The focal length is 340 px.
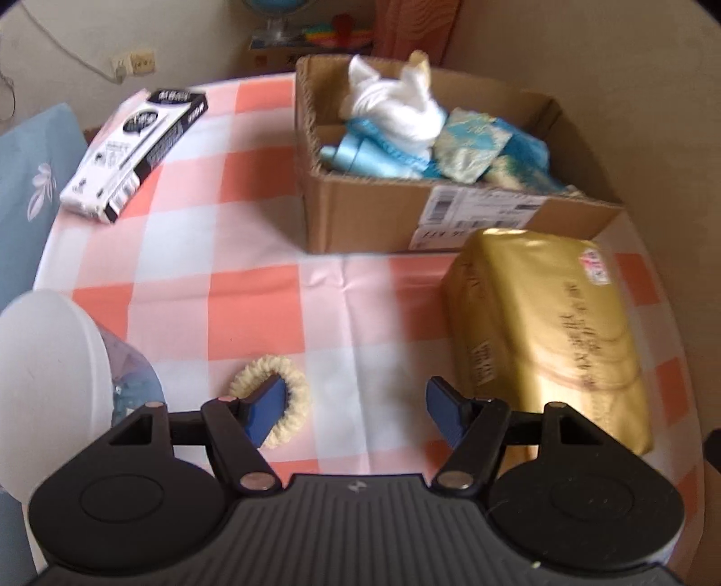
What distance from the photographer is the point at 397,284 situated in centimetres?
20.5

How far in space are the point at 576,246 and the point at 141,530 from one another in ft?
0.71

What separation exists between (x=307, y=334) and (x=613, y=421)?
6.71 inches

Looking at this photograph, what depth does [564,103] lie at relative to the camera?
343mm

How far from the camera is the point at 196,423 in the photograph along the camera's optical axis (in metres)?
0.09

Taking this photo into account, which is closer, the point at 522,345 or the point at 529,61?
the point at 522,345

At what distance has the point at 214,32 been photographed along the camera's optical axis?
28.90 inches

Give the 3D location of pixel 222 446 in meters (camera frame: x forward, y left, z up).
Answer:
(0.072, 0.033, -0.035)

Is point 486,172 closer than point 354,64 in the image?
No

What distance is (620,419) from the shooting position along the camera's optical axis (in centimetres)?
12.0

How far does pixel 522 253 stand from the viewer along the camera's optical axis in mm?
151

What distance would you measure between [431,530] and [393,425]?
0.411 ft

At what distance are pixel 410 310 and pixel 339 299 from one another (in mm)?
42

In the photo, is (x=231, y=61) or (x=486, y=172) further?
(x=231, y=61)

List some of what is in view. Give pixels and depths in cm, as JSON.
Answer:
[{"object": "bench", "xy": [253, 316], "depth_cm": 18.6}]

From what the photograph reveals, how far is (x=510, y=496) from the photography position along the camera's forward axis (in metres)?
0.05

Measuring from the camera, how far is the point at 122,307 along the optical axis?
17.8 cm

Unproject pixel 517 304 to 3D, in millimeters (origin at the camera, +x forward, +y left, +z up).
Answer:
(139, -73, -1)
